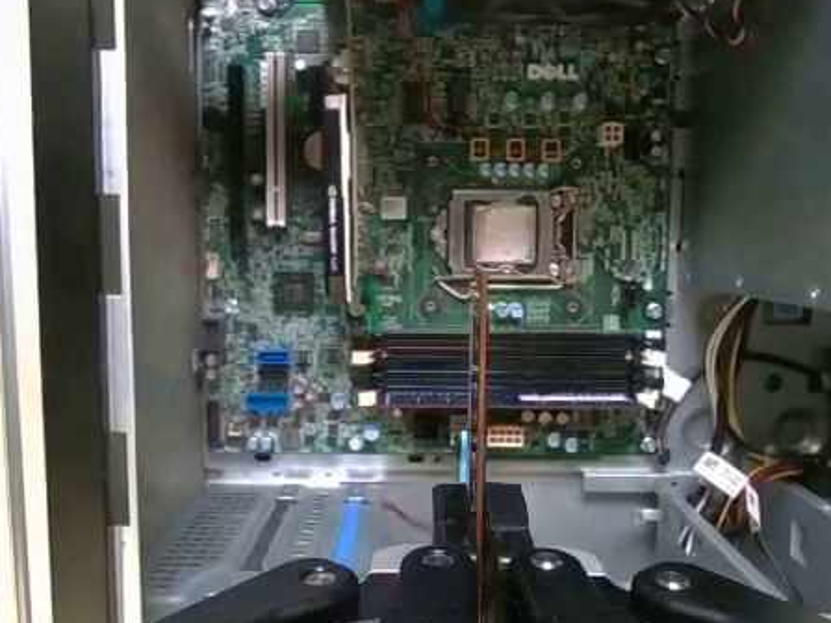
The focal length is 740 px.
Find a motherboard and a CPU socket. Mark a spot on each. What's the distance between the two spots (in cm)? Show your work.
Motherboard: pixel (394, 154), depth ~ 38.2 cm
CPU socket: pixel (514, 234), depth ~ 38.0 cm
Difference in the image plane ~ 7.5 cm
Depth difference = 38.2 - 38.0 = 0.2 cm
Straight-line distance = sqrt(difference in the image plane**2 + depth difference**2) = sqrt(7.5**2 + 0.2**2) = 7.5 cm
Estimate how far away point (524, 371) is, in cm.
38.5
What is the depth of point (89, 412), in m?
0.235
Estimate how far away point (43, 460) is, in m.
0.234
